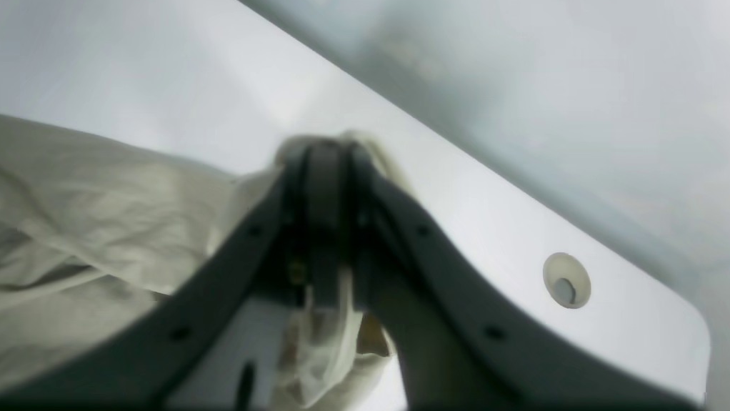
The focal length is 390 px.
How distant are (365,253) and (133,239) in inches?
13.99

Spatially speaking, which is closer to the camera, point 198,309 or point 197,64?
point 198,309

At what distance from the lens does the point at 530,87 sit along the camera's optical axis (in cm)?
55.2

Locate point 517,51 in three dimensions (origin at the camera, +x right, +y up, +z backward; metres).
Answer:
(0.198, 0.202, -0.519)

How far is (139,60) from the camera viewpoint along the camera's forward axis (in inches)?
17.09

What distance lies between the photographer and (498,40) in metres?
0.520

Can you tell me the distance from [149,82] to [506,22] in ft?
1.440

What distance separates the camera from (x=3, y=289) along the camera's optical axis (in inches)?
12.78

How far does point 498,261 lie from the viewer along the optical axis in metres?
0.509

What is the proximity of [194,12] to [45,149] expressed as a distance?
243mm

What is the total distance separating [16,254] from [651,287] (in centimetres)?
76.7

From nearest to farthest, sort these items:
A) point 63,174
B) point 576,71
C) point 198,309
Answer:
point 198,309, point 63,174, point 576,71

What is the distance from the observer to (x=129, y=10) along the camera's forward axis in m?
0.450

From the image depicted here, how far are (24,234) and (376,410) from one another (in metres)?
0.376

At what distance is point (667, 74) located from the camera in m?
0.463

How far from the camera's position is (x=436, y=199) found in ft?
1.671

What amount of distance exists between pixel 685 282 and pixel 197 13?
0.873 meters

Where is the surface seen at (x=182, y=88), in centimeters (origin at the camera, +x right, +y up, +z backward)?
(-21.4, 13.7, -44.1)

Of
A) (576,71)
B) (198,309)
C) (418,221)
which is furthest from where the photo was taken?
(576,71)

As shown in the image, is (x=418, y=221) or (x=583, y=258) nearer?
(x=418, y=221)

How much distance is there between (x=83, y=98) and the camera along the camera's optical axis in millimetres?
400

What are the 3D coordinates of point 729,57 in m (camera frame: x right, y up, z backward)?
(0.380, 0.155, -0.423)

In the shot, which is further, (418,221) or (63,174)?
(63,174)
